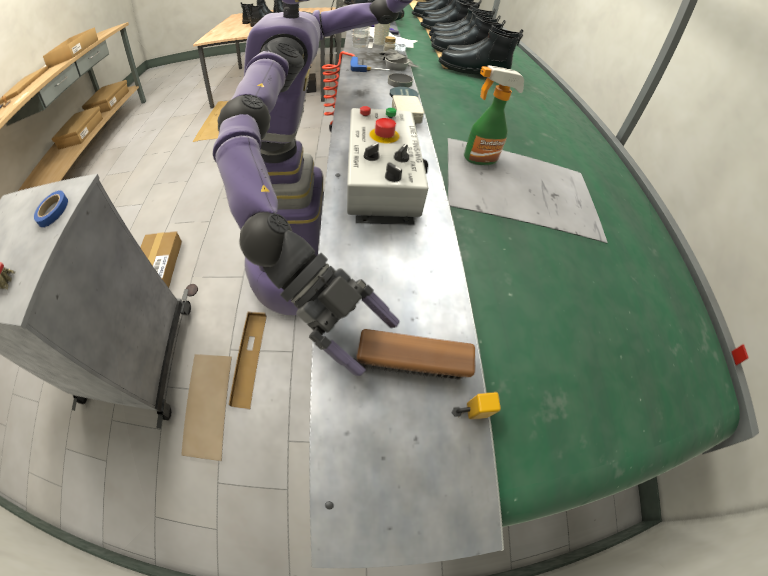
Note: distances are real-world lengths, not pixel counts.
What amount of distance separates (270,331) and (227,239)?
0.574m

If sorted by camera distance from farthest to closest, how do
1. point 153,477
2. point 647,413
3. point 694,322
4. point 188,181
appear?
point 188,181, point 153,477, point 694,322, point 647,413

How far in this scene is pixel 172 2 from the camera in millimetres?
2312

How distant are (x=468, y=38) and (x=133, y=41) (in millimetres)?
3962

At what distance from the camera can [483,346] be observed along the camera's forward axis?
47.3cm

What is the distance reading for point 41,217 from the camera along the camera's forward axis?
55.4 cm

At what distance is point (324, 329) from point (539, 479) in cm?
34.1

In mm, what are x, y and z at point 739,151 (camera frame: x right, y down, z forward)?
(1214, -466, 650)

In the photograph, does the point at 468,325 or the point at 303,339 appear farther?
the point at 303,339

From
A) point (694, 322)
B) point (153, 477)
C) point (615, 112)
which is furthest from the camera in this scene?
point (615, 112)

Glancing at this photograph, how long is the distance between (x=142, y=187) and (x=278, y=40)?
177.9 centimetres

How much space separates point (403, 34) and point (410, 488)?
1614 mm

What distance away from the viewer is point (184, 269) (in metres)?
1.466

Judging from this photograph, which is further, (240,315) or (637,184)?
(240,315)

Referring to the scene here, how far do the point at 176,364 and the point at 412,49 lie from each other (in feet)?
5.181

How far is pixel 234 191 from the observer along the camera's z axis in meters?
0.371

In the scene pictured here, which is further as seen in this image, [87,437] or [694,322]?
[87,437]

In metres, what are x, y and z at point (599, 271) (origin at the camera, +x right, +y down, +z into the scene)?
(0.418, -0.032, 0.576)

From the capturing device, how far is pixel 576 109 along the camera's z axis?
1.000 m

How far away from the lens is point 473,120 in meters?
0.819

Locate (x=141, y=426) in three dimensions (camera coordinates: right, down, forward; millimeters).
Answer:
(-969, 553, 1058)

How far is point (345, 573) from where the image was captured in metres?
0.882

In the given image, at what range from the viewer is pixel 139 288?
96.1 centimetres
